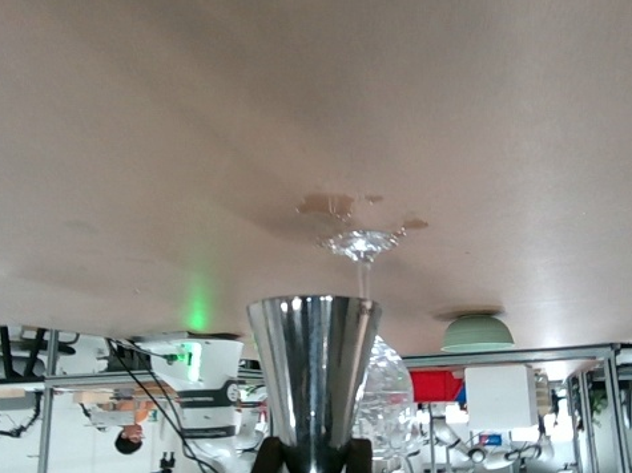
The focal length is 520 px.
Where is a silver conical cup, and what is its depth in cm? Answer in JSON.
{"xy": [314, 339], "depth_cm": 14.2}
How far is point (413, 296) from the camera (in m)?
0.759
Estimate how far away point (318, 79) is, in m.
0.241
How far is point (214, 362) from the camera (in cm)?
107.6
